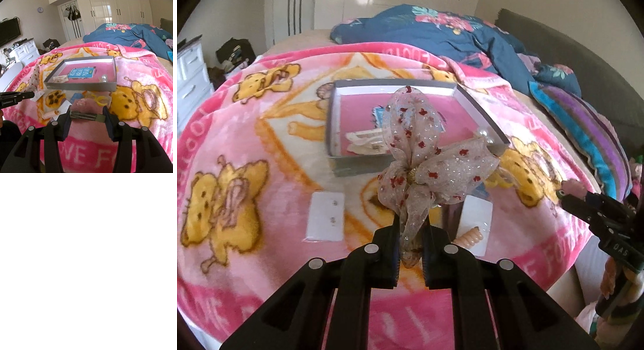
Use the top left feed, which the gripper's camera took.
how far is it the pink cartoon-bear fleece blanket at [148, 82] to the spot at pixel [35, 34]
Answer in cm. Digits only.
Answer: 252.6
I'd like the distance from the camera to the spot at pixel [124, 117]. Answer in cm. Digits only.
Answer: 18.8
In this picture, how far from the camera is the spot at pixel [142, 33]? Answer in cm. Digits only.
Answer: 41.6
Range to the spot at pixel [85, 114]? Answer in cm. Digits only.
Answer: 9.4
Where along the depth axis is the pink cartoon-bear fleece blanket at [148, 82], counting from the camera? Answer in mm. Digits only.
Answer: 257
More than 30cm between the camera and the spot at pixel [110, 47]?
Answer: yes
